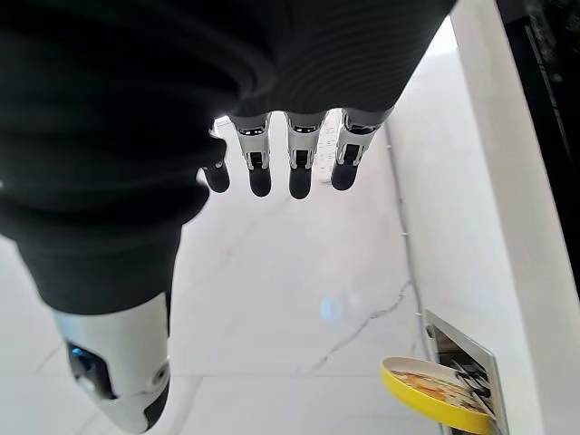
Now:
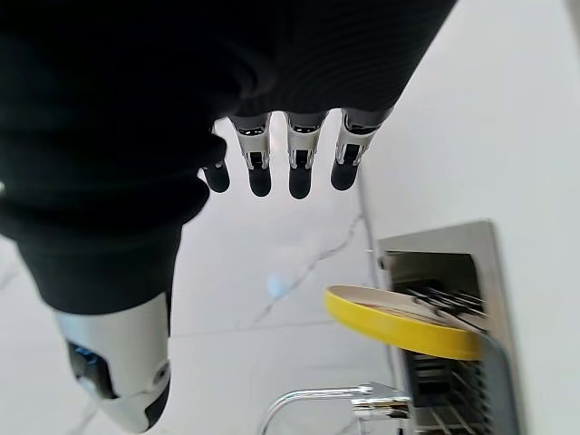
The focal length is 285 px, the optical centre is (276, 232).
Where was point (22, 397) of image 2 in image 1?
hidden
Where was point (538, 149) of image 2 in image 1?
[537, 306]
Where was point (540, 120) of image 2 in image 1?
[536, 289]
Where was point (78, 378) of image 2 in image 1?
on the gripper
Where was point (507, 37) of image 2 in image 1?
[515, 219]
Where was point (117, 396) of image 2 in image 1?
on the gripper
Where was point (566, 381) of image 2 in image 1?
out of view
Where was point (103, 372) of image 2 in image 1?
on the gripper
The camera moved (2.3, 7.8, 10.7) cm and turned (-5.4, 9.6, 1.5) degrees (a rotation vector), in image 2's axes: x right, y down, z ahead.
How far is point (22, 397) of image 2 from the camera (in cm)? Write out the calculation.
In image 1: hidden, so can't triangulate
Estimated depth ≈ 71.0 cm
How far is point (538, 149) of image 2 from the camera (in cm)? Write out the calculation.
In image 1: (537, 306)
Lens distortion: small
Without the rotation = (537, 306) rotated by (5.4, -9.6, -1.5) degrees = (458, 265)
Parallax in y = 265 - 149 = 116 px
Pixels from centre = 265 - 232 = 33 px
Depth = (focal length · move down - pixels from centre · move ahead) / parallax = (285 · 7.8 - 33 · 10.7) / 116 = (2223 - 353.1) / 116 = 1869.9 / 116 = 16.1 cm
